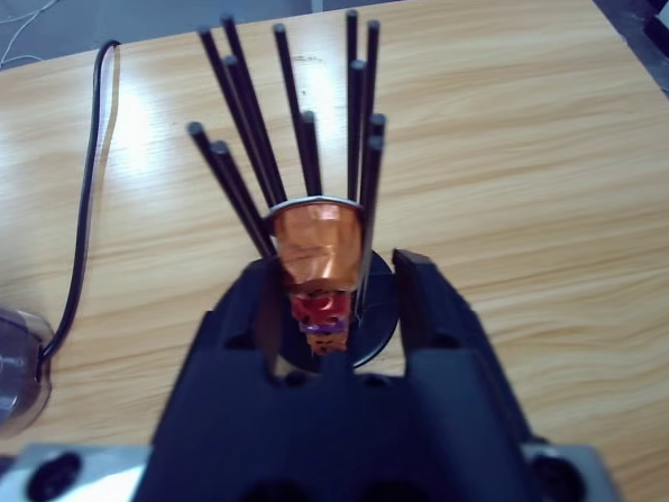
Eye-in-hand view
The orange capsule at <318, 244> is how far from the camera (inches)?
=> 4.0
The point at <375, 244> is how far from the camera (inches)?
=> 11.3
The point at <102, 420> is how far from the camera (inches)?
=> 9.1
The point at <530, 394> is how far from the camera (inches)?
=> 9.2
